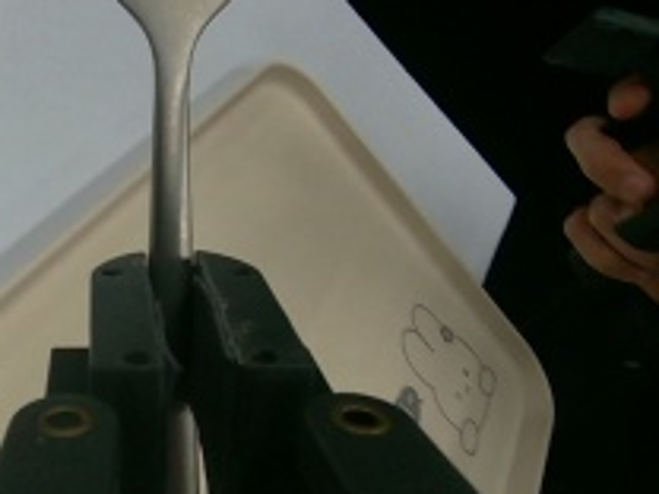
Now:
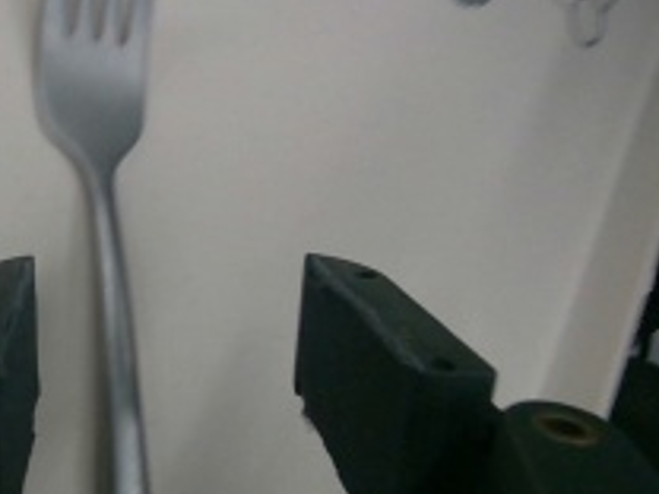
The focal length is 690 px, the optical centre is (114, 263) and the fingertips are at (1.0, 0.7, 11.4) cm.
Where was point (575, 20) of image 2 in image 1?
[463, 437]
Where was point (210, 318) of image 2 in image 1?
out of view
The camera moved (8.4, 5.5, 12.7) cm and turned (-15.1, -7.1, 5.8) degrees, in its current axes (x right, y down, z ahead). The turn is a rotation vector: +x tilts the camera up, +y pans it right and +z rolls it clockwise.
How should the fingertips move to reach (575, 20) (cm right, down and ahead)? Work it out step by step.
Match in image 1: (463, 437)
Lens distortion: small
Corrected for the turn = (463, 437) rotated by (15.1, 7.1, -5.8) degrees = (575, 216)
Parallax in y = 216 - 20 = 196 px
Pixels from centre = 216 - 263 = -47 px
Depth = (focal length * move down - pixels from centre * move ahead) / parallax = (690 * 5.5 - (-47) * 12.7) / 196 = (3795 - (-596.9)) / 196 = 4391.9 / 196 = 22.4 cm
Right of the camera ~ 15.1 cm
Down from the camera ~ -8.0 cm
Offset = (right, down, depth) - fingertips = (15.1, -8.0, 22.4) - (1.0, 0.7, 11.4) = (14.1, -8.7, 11.0) cm
Between the fingers? no
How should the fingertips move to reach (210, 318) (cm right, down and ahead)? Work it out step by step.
Match in image 1: out of view, so can't triangulate
Estimated depth ~ 14.4 cm
Right of the camera = (x - centre x) * depth / focal length = (210 - 114) * 14.4 / 690 = 2.0 cm
Down from the camera = (y - centre y) * depth / focal length = (318 - 263) * 14.4 / 690 = 1.1 cm
Offset = (right, down, depth) - fingertips = (2.0, 1.1, 14.4) - (1.0, 0.7, 11.4) = (1.0, 0.4, 3.0) cm
Between the fingers? no
